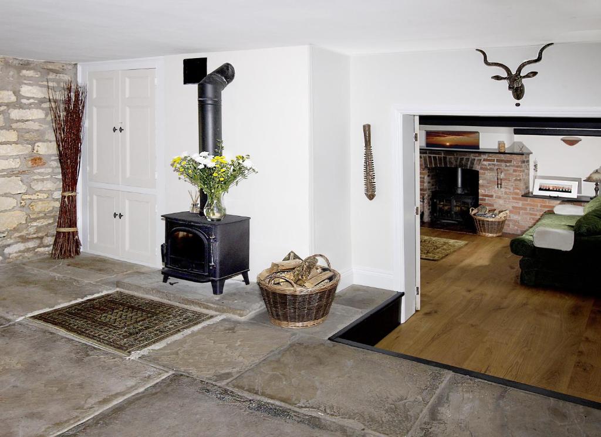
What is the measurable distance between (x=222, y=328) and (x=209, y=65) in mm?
2329

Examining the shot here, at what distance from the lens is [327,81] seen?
465cm

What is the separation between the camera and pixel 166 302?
4523 millimetres

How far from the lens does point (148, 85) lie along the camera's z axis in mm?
5324

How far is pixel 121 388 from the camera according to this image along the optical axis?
10.2ft

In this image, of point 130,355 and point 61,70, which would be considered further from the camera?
point 61,70

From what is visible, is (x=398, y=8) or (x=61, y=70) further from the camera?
(x=61, y=70)

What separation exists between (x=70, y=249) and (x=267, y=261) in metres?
2.38

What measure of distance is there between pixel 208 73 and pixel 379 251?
219 centimetres

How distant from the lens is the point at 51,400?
2967mm

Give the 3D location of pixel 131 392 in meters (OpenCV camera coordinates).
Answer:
(-0.92, 0.95, 3.06)

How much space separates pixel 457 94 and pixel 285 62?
4.57 ft

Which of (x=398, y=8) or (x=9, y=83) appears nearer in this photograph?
(x=398, y=8)

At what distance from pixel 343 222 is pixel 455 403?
2290 mm

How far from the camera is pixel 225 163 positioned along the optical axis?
4.45 metres

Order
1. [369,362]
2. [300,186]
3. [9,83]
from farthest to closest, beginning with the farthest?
[9,83], [300,186], [369,362]

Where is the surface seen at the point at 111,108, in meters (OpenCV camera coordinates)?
(-1.92, -1.11, 5.69)

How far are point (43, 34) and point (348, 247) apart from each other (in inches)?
118

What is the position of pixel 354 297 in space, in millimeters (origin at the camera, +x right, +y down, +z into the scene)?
(463, 675, 4785)

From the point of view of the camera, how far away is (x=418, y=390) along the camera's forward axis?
3.11 metres

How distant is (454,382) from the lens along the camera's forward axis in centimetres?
321

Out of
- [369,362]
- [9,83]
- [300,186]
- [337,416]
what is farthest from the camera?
[9,83]

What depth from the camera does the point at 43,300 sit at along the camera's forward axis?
4.50 meters
